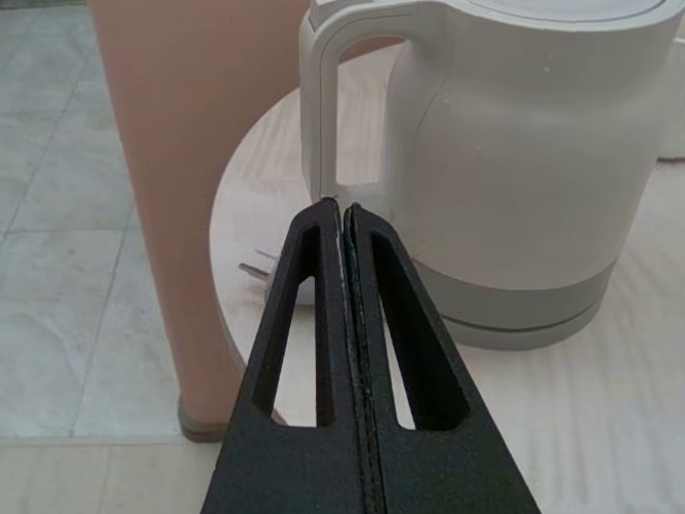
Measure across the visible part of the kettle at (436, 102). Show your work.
Actual size ≈ 18.4 cm
Opposite edges: (301, 58), (649, 172)
Size in pixels = √((649 - 301)² + (172 - 58)²) = 366 px
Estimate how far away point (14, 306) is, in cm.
150.3
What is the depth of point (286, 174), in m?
0.51
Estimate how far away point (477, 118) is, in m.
0.31
